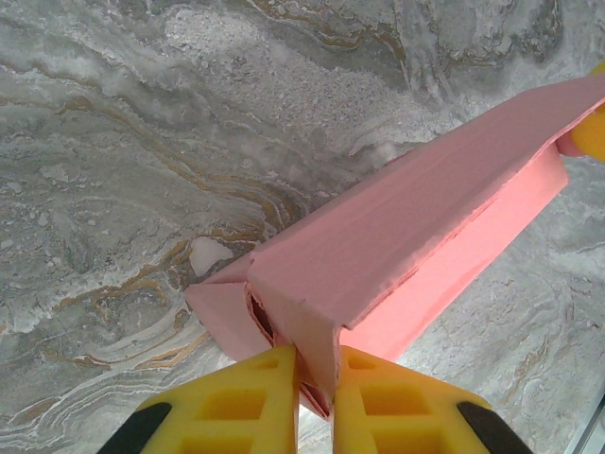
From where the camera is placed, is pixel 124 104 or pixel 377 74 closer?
pixel 124 104

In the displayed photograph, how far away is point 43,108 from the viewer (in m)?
0.162

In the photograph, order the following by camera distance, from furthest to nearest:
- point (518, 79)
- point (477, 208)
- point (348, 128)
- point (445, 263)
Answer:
1. point (518, 79)
2. point (348, 128)
3. point (445, 263)
4. point (477, 208)

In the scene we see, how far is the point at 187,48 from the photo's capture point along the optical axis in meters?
0.196

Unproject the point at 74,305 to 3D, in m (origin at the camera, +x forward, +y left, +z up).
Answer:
(0.160, 0.101, -0.034)

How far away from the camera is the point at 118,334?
0.545 feet

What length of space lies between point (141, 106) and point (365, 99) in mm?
140

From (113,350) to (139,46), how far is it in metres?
0.147

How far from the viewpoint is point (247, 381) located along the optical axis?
0.071 m

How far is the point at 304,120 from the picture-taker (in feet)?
0.736

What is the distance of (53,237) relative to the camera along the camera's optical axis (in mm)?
159

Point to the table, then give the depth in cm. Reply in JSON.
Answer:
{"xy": [142, 143], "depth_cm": 18.0}

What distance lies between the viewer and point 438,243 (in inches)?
2.86

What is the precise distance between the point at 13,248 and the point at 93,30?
0.351 feet

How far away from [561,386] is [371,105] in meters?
0.286

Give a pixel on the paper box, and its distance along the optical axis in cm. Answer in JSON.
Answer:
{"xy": [397, 247], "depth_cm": 7.6}

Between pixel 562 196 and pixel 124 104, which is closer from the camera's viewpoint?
pixel 124 104

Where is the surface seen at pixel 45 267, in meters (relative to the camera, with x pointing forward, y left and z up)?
(0.156, 0.111, -0.017)

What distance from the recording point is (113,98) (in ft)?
0.579
